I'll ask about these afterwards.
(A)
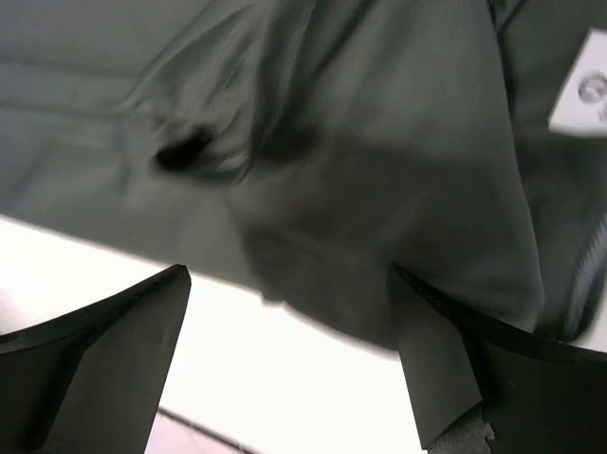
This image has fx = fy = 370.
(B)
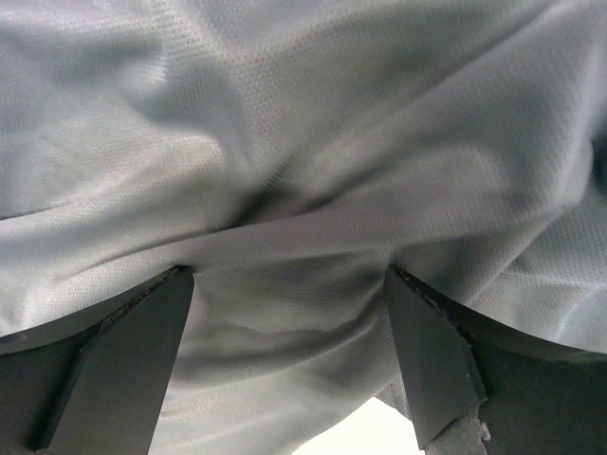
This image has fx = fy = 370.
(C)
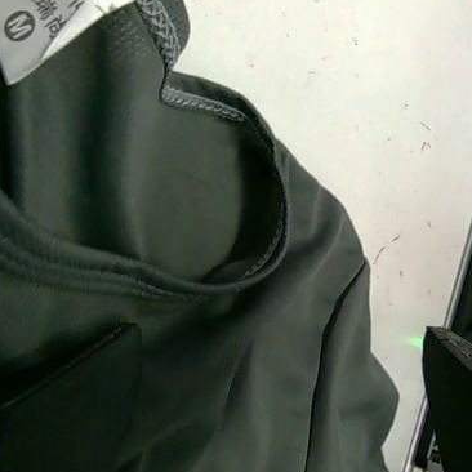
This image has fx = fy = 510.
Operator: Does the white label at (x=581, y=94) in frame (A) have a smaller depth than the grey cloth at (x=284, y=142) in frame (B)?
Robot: Yes.
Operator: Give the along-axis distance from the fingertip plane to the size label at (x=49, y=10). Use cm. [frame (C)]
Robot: ~3.4 centimetres.
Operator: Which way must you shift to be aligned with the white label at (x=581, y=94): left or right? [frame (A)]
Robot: Right.
